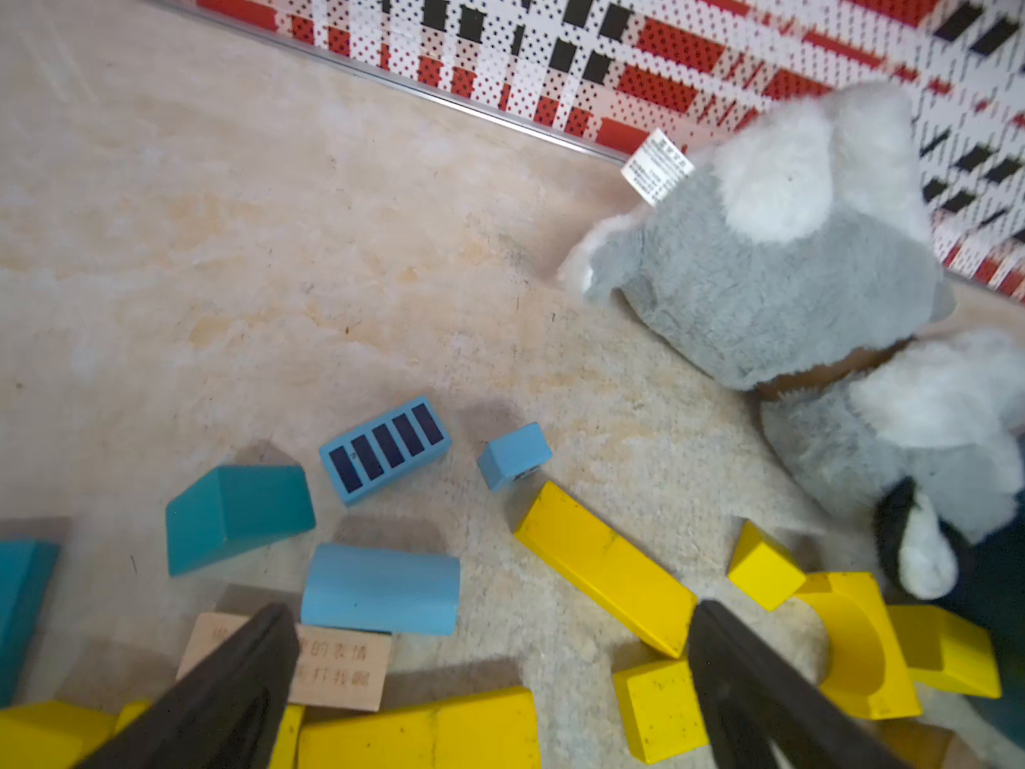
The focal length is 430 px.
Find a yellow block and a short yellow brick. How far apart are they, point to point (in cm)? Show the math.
Yellow block: pixel (579, 546), depth ≈ 21.0 cm
Short yellow brick: pixel (762, 572), depth ≈ 22.9 cm
Gap across the image ≈ 10.3 cm
Depth gap = 22.9 - 21.0 = 1.9 cm
Total distance = √(gap across the image² + depth gap²) = √(10.3² + 1.9²) = 10.5 cm
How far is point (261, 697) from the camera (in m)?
0.083
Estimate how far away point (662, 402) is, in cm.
27.5
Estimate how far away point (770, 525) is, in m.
0.255
